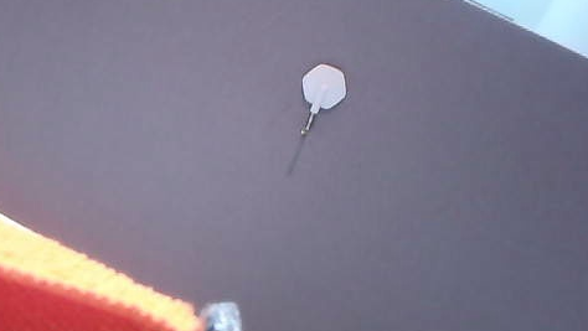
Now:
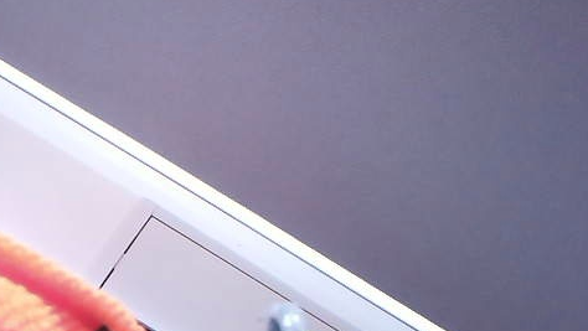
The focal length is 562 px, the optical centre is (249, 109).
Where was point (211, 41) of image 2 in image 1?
[227, 212]
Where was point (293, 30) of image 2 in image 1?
[295, 203]
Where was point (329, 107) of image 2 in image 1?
[328, 267]
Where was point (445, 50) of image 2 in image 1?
[421, 218]
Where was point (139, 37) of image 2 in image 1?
[166, 209]
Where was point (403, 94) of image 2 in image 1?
[390, 256]
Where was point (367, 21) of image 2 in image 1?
[355, 196]
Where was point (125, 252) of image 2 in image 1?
out of view
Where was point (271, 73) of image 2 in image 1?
[278, 238]
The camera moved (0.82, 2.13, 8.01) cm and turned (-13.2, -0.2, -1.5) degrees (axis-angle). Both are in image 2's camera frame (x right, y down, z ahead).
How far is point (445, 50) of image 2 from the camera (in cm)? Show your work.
In image 1: (421, 218)
Lens distortion: small
Corrected for the turn = (421, 218) rotated by (13.2, 0.2, 1.5) degrees = (419, 92)
Shift in y = 92 - 50 = 42 px
Pixels from centre = 92 - 109 = -17 px
Depth = (focal length * move down - pixels from centre * move ahead) / shift = (562 * 2.13 - (-17) * 8.01) / 42 = (1197.06 - (-136.17)) / 42 = 1333.23 / 42 = 31.7 cm
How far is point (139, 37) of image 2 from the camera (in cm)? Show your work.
In image 1: (166, 209)
Lens distortion: small
Corrected for the turn = (166, 209) rotated by (13.2, 0.2, 1.5) degrees = (168, 76)
Shift in y = 76 - 37 = 39 px
Pixels from centre = 76 - 109 = -33 px
Depth = (focal length * move down - pixels from centre * move ahead) / shift = (562 * 2.13 - (-33) * 8.01) / 39 = (1197.06 - (-264.33)) / 39 = 1461.39 / 39 = 37.5 cm
